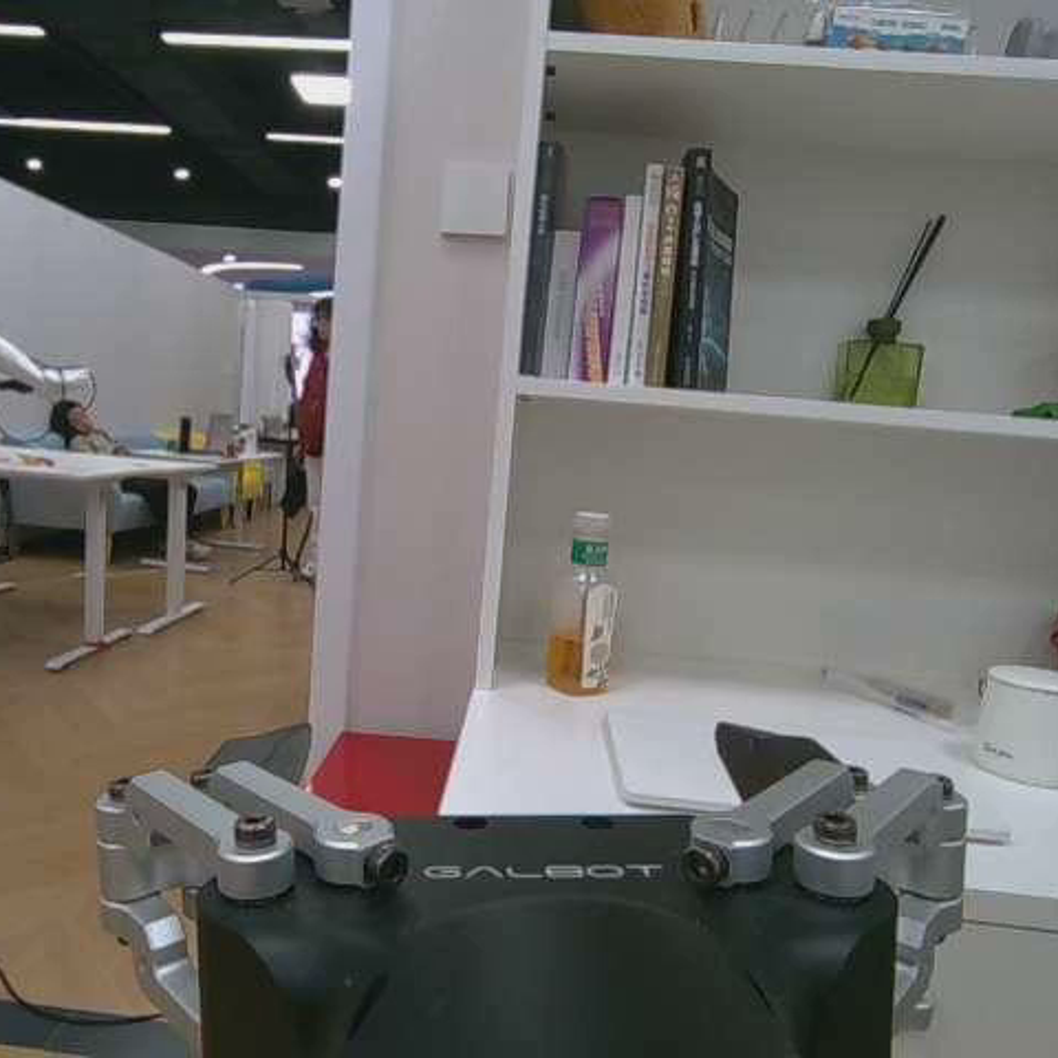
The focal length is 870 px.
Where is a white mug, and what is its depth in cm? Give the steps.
Position in the image: (1043, 737)
Endpoints: (1040, 785), (1046, 671)
Size in pixels = √((1046 − 1040)² + (785 − 671)²) = 114 px
Real size ≈ 10.7 cm
Depth = focal length × real size / size in pixels = 870 × 10.7 / 114 = 81.7 cm
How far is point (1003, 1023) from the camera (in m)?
0.614
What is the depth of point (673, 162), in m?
1.062
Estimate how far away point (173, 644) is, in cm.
365.1
